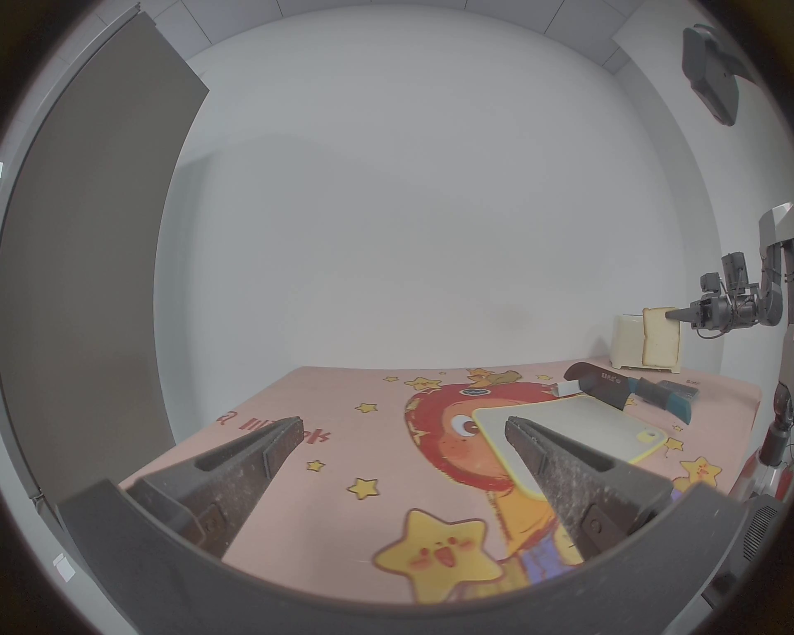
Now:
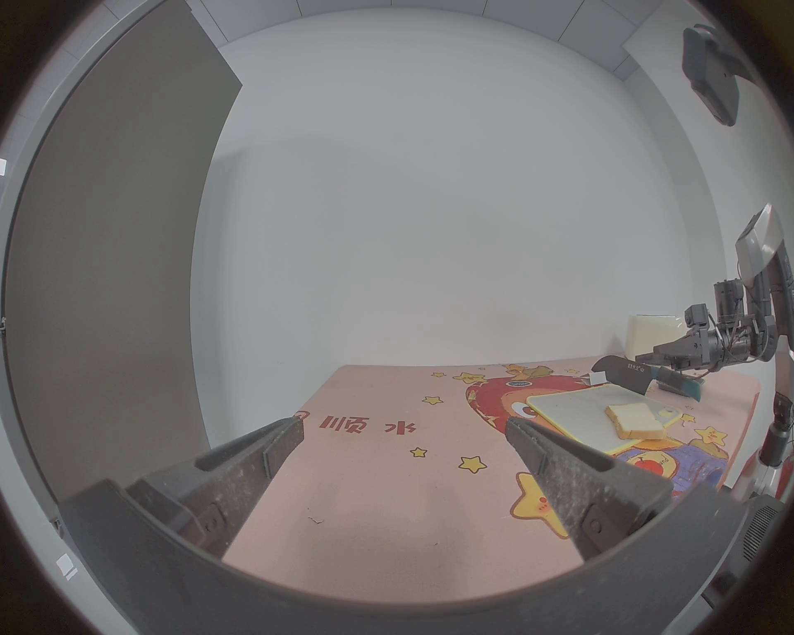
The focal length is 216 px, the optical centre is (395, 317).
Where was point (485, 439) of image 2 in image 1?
[397, 459]
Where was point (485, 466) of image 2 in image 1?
[377, 493]
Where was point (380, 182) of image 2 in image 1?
[339, 178]
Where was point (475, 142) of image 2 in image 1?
[442, 133]
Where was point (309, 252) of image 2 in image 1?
[267, 252]
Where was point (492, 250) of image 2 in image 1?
[457, 246]
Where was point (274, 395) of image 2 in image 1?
[238, 396]
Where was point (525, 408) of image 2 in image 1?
[466, 423]
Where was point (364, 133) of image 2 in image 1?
[327, 130]
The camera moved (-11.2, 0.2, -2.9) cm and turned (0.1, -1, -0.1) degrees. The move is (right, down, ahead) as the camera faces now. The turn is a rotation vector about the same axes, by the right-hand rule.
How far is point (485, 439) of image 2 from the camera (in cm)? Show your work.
Match in image 1: (397, 459)
Lens distortion: too large to triangulate
Depth ≈ 24.9 cm
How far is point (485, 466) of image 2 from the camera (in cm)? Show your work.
Match in image 1: (377, 493)
Lens distortion: too large to triangulate
Depth ≈ 19.6 cm
